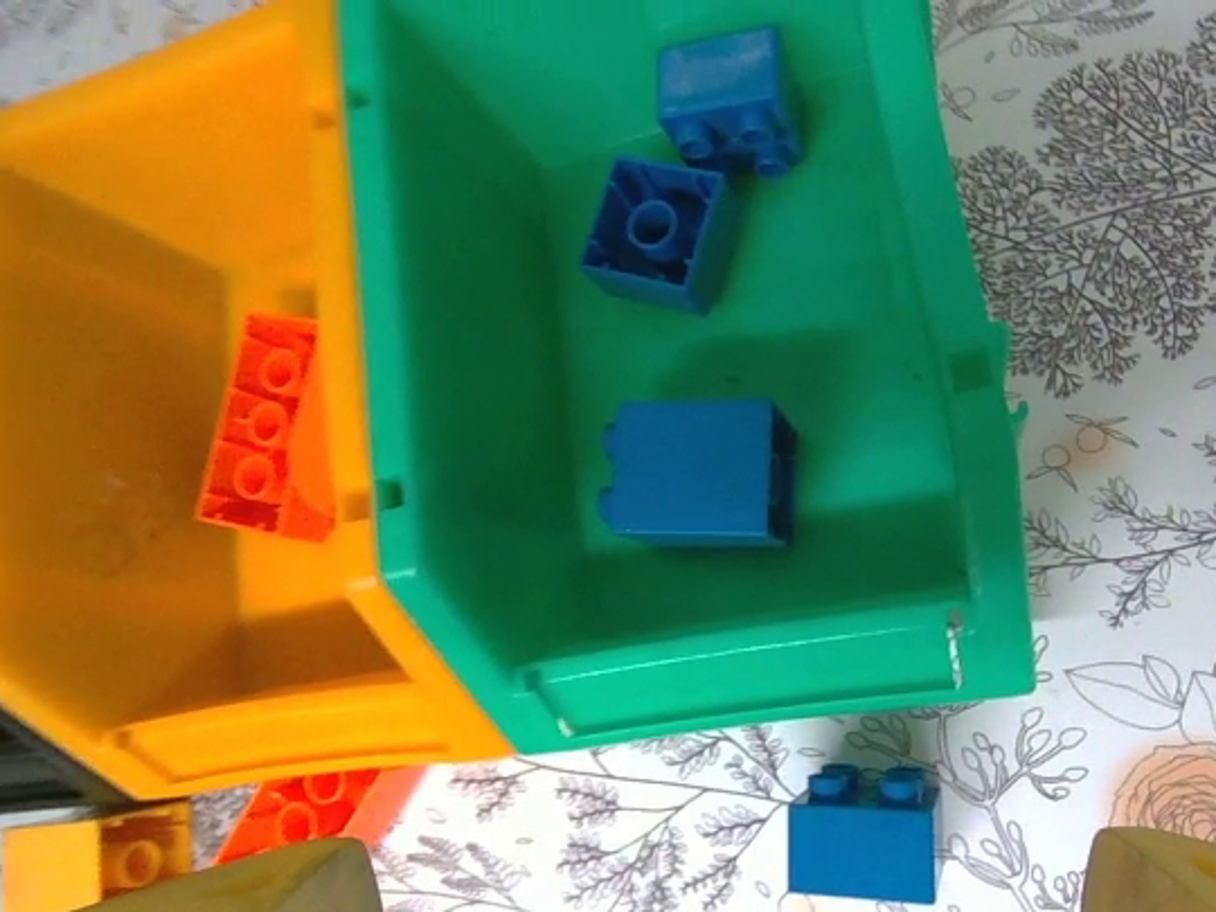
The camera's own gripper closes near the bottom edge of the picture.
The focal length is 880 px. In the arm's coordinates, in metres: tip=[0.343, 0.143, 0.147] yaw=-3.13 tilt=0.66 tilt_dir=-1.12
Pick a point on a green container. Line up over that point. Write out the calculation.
Green container: at (496, 111)
Where the gripper would land: (885, 764)
Gap right in the image ≈ -0.091 m
Gap up in the image ≈ 0.170 m
Image right, in the arm's axes = (cos(yaw), sin(yaw)) = (cos(-3.13), sin(-3.13)) = (-1.000, -0.012)
Image up, in the arm's axes = (-sin(yaw), cos(yaw)) = (0.012, -1.000)
Move = gap right × image right + gap up × image up = -0.091 × (-1.000, -0.012) + 0.170 × (0.012, -1.000) = (0.093, -0.169) m
Goal = tip + move = (0.343, 0.143) + (0.093, -0.169) = (0.436, -0.026) m
Distance to move = √(0.093² + (-0.169)²) = 0.193 m
Lined up to begin with (within 0.02 m)? 0.193 ≥ 0.02, so no
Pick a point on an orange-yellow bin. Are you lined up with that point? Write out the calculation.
Orange-yellow bin: at (170, 192)
Where the gripper would land: (885, 764)
Gap right in the image ≈ -0.186 m
Gap up in the image ≈ 0.157 m
Image right, in the arm's axes = (cos(yaw), sin(yaw)) = (cos(-3.13), sin(-3.13)) = (-1.000, -0.012)
Image up, in the arm's axes = (-sin(yaw), cos(yaw)) = (0.012, -1.000)
Move = gap right × image right + gap up × image up = -0.186 × (-1.000, -0.012) + 0.157 × (0.012, -1.000) = (0.188, -0.155) m
Goal = tip + move = (0.343, 0.143) + (0.188, -0.155) = (0.531, -0.012) m
Distance to move = √(0.188² + (-0.155)²) = 0.244 m
Lined up (within 0.02 m)? 0.244 ≥ 0.02, so no
